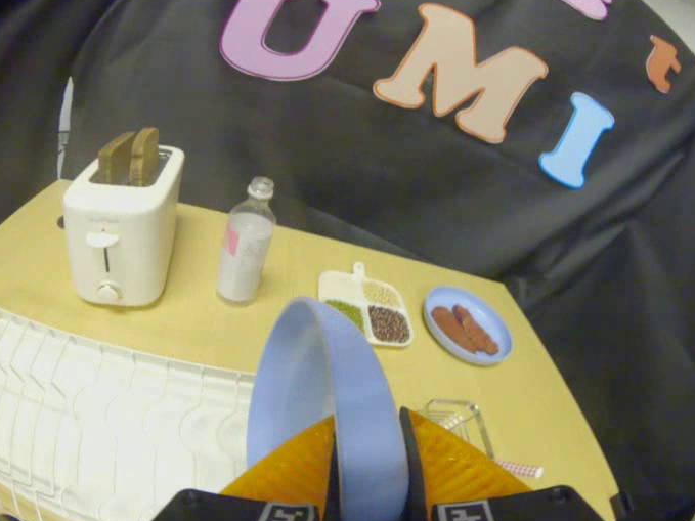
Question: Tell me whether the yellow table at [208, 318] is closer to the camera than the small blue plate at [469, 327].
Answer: yes

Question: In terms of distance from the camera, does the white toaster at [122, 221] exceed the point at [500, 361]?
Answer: no

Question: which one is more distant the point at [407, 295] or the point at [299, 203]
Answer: Between the point at [299, 203] and the point at [407, 295], the one that lies farther from the camera is the point at [299, 203].

